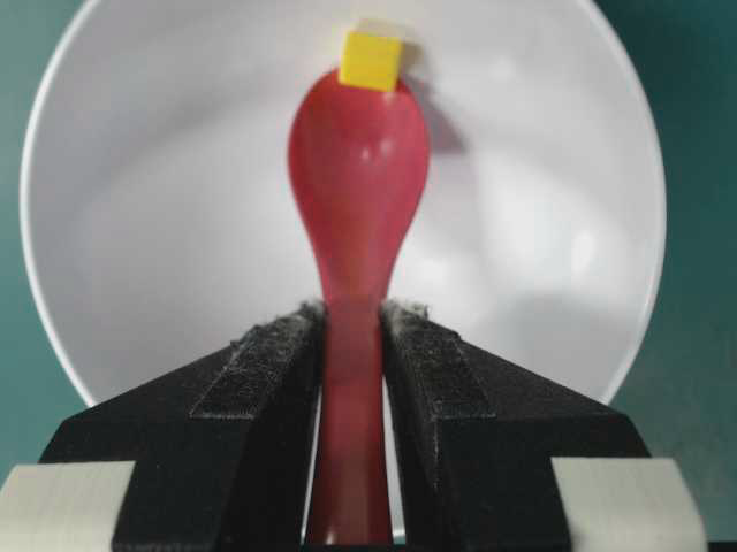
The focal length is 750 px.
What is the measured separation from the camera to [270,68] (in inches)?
8.25

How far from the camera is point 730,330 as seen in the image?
0.755 ft

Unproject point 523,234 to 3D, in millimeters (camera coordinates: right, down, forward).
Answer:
(44, -15, 208)

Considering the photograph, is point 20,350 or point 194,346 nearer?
point 194,346

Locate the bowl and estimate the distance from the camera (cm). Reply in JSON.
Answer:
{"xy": [541, 207], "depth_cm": 20.3}

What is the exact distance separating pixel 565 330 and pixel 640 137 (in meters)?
0.05

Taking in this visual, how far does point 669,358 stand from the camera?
236 mm

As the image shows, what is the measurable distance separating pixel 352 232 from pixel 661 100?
10.7cm

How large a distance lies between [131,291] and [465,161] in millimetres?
100

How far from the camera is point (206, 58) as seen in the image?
7.96 inches

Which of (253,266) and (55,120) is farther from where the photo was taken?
(253,266)

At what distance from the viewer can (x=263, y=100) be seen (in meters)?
0.21

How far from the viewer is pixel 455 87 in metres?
0.20

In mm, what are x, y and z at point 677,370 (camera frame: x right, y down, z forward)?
(99, 27, 236)

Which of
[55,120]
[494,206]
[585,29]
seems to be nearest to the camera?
[585,29]

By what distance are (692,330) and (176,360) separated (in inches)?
6.15

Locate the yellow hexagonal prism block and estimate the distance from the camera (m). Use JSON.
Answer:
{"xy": [371, 60], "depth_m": 0.197}

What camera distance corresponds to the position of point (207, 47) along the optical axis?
20.1 centimetres

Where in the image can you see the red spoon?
[356,174]

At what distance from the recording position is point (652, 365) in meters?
0.24
